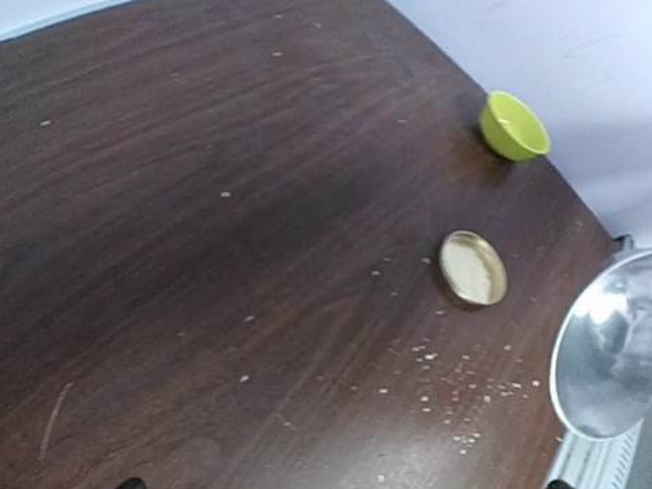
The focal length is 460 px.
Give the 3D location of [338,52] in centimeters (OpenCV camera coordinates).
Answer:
(1.5, -25.6, 57.6)

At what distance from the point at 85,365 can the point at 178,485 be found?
102mm

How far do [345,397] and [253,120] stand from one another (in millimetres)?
279

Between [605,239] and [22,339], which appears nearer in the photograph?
[22,339]

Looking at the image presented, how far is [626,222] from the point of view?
2.293 feet

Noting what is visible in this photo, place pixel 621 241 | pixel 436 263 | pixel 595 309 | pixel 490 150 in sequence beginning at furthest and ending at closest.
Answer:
1. pixel 621 241
2. pixel 490 150
3. pixel 436 263
4. pixel 595 309

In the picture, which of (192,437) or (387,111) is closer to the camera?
(192,437)

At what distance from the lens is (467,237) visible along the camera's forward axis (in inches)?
19.45

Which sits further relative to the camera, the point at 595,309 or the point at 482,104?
the point at 482,104

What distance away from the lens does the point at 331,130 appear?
490mm

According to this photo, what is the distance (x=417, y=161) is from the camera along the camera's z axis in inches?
20.78

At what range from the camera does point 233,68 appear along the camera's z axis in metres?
0.476

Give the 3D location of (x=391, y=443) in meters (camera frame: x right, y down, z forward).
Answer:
(0.052, 0.159, 0.340)

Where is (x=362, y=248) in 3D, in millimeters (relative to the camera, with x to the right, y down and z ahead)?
(34, 4, 426)

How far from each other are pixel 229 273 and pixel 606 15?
0.669 meters

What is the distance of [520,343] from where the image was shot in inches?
17.99

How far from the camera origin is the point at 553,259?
1.842 ft

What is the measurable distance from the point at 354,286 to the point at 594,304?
0.250 meters

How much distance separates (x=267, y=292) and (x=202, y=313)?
0.057 meters

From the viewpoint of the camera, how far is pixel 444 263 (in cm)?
45.6

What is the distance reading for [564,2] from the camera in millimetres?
595

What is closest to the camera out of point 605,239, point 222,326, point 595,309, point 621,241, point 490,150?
point 595,309

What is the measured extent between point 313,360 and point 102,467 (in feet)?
0.583
